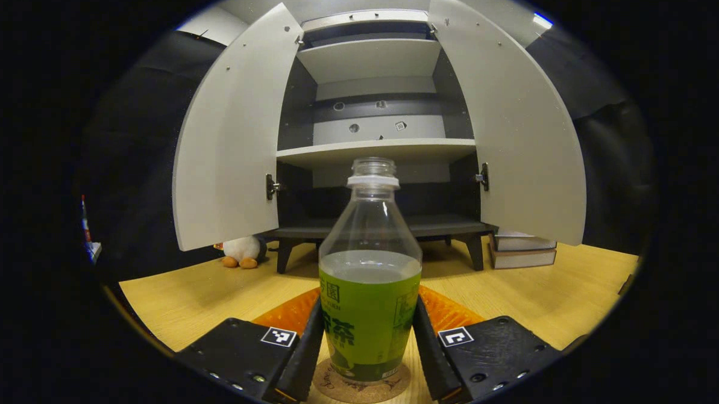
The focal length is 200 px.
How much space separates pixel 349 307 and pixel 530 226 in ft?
0.846

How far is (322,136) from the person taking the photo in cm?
64.8

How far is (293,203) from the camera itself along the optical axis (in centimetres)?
47.8

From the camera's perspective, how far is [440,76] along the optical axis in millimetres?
470

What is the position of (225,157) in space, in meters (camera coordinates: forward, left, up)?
(0.241, 0.211, 0.078)

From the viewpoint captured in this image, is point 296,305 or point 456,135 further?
point 456,135

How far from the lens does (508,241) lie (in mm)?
330

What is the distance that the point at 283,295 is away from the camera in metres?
0.301

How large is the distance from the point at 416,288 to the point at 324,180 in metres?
0.558

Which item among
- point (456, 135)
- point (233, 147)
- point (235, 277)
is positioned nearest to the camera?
point (233, 147)

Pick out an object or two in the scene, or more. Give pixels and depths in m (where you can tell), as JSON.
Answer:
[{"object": "upright bottle", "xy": [369, 283], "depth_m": 0.083}, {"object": "cork coaster", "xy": [361, 389]}]

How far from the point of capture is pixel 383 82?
60.5 cm

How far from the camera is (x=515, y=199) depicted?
22.1 centimetres

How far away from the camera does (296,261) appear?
1.601ft

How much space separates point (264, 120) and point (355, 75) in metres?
0.484

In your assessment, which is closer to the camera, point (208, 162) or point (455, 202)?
point (208, 162)

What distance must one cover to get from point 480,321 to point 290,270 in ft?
1.432

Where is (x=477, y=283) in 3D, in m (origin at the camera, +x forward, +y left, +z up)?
(0.292, -0.228, -0.183)
